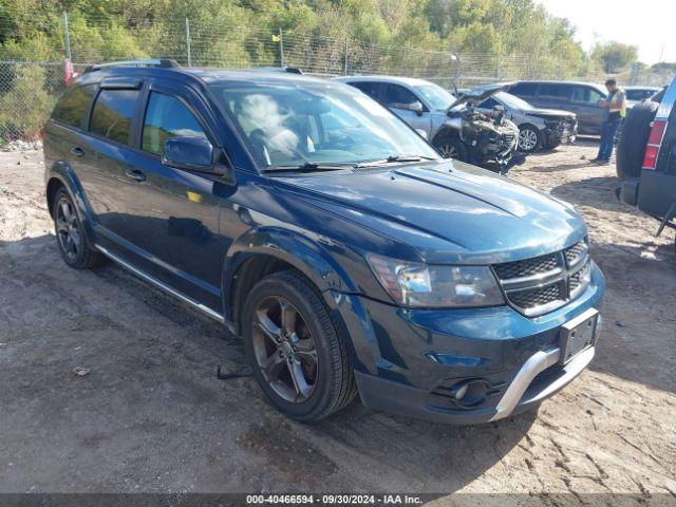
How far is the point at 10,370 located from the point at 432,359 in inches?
107

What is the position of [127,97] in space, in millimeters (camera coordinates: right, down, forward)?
(-1574, -1164, 4117)

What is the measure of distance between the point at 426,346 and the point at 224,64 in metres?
15.9

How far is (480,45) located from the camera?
32.3 m

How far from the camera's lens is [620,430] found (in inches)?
121

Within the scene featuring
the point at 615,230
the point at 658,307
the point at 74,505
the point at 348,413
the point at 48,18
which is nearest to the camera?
the point at 74,505

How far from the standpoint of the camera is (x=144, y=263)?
157 inches

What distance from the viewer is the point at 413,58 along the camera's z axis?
77.5 feet

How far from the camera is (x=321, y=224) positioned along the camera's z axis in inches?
106

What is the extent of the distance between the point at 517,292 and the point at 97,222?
3.47 metres

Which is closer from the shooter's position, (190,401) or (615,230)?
(190,401)

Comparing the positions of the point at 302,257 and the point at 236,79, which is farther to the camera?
the point at 236,79

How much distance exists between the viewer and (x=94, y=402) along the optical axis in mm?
3166

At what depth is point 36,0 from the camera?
16.6m

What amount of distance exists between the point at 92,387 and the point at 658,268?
17.8 ft

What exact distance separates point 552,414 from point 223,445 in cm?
186

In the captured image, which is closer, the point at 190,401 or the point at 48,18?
the point at 190,401

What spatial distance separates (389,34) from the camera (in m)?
28.0

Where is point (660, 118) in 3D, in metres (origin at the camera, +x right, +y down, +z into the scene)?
(3.20, -1.34, 5.46)

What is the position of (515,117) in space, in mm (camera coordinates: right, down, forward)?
(4473, -3411, 13852)

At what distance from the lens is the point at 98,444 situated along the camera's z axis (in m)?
2.82

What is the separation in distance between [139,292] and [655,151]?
5097 millimetres

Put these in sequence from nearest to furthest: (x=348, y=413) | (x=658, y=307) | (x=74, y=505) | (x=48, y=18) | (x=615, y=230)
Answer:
(x=74, y=505) < (x=348, y=413) < (x=658, y=307) < (x=615, y=230) < (x=48, y=18)
